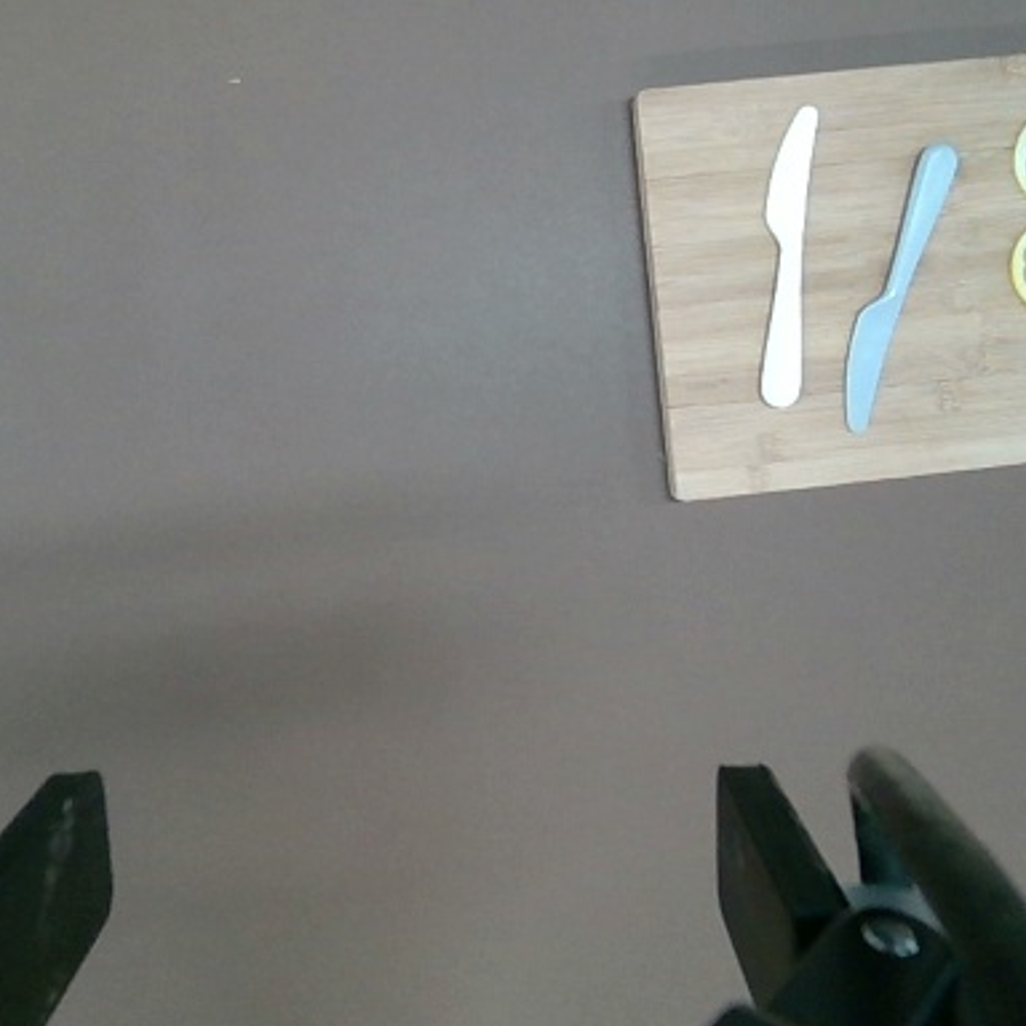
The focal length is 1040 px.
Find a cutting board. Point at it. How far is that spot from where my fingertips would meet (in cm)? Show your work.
Where the fingertips would meet: at (411, 784), depth ≈ 16.4 cm
Cutting board: at (992, 383), depth ≈ 60.1 cm
Ahead = object depth − fingertip depth = 60.1 − 16.4 = 43.7 cm
Right of the fingertips ≈ 31.1 cm
Down from the fingertips ≈ -7.4 cm
Total distance = √(ahead² + right² + down²) = √(43.7² + 31.1² + (-7.4)²) = 54.1 cm
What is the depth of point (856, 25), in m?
0.602
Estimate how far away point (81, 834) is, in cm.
13.9
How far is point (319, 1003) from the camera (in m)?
0.614
